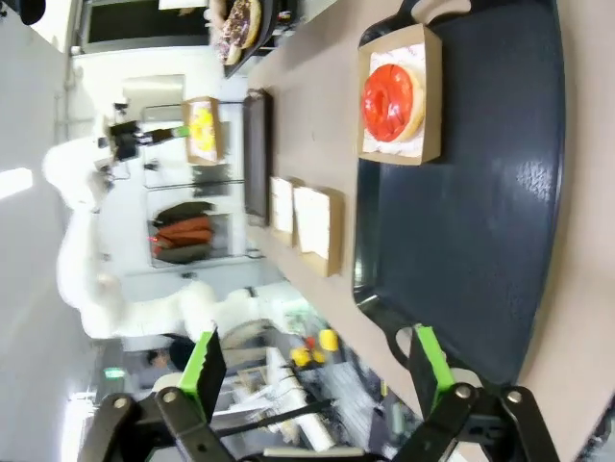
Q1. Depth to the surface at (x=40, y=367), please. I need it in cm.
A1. about 231.5 centimeters

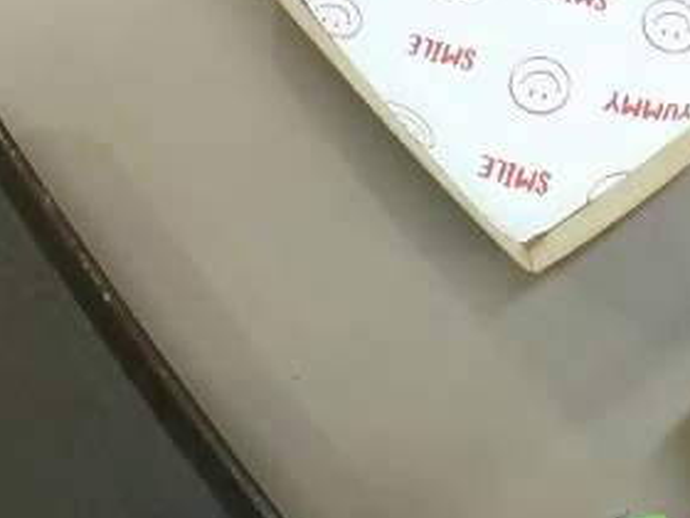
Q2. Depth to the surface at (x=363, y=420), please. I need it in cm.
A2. about 24.5 centimeters

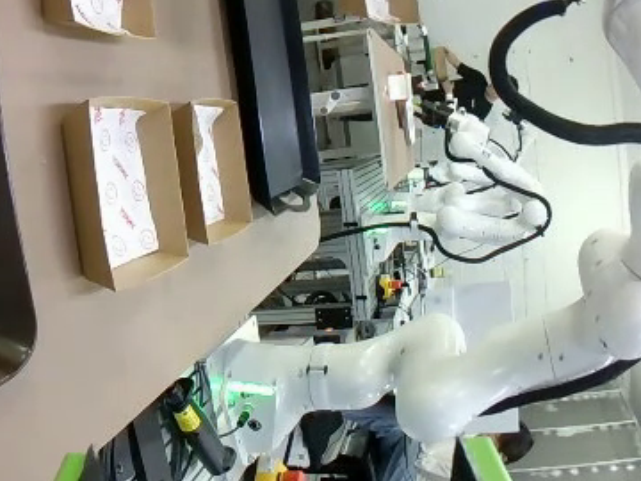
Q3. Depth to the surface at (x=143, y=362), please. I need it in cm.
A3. about 53.4 centimeters

